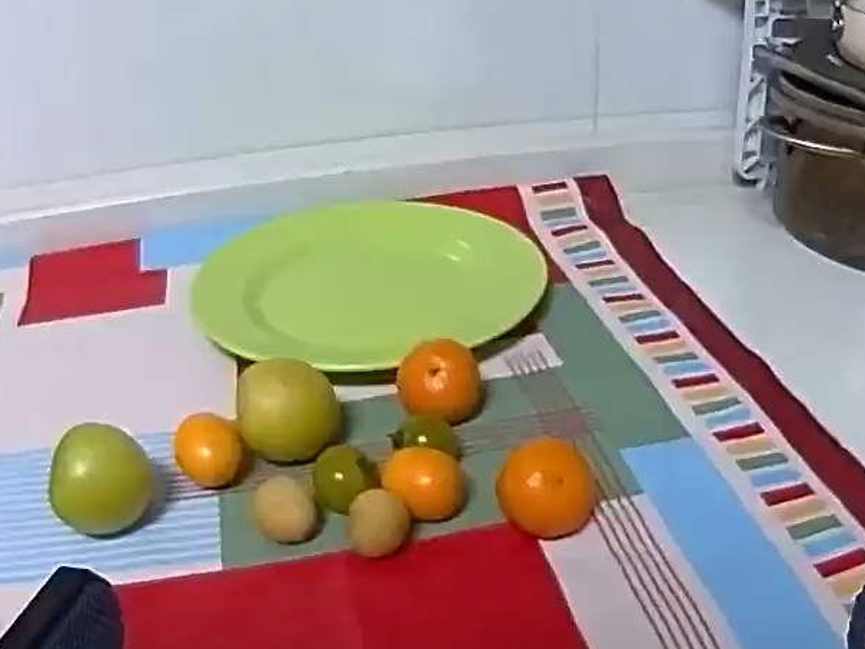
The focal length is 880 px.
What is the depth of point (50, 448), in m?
0.415
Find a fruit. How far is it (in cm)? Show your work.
Position in the image: (288, 408)
Edges: (236, 410), (340, 410)
Size in pixels = 340 - 236 = 104 px
Physical size ~ 4.9 cm
Depth = focal length * physical size / size in pixels = 880 * 4.9 / 104 = 41.5 cm
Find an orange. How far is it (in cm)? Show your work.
Position in the image: (549, 491)
Edges: (511, 452), (583, 525)
Size in pixels = sqrt((583 - 511)**2 + (525 - 452)**2) = 103 px
Physical size ~ 4.3 cm
Depth = focal length * physical size / size in pixels = 880 * 4.3 / 103 = 36.7 cm
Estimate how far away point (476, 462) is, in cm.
41.1
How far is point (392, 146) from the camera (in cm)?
65.4
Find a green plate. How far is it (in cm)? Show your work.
Position in the image: (335, 285)
Edges: (190, 299), (546, 273)
Size in pixels = sqrt((546 - 190)**2 + (299 - 273)**2) = 357 px
Physical size ~ 22.1 cm
Depth = focal length * physical size / size in pixels = 880 * 22.1 / 357 = 54.5 cm
